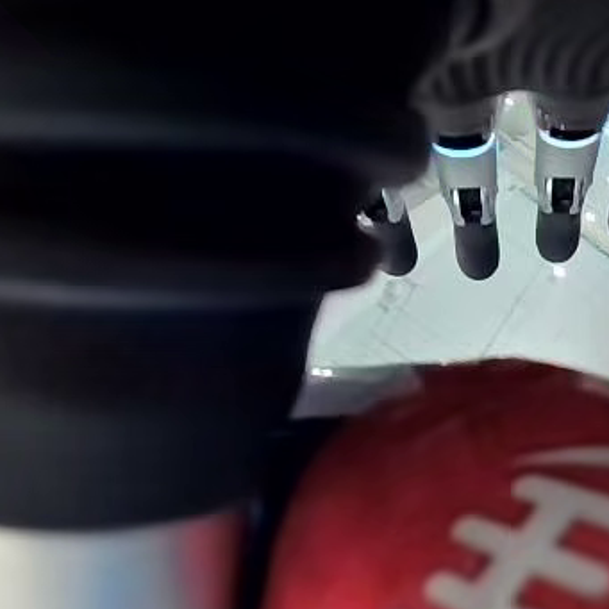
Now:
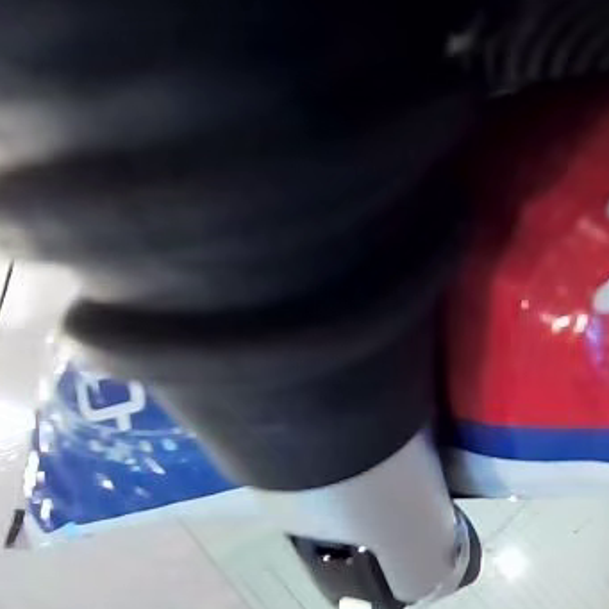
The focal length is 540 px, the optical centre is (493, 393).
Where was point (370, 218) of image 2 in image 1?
out of view
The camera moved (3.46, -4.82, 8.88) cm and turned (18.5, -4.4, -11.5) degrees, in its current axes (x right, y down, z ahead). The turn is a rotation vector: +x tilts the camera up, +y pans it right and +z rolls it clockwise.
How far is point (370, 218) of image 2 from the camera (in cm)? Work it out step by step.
Match in image 1: out of view, so can't triangulate
Estimated depth ≈ 6.6 cm
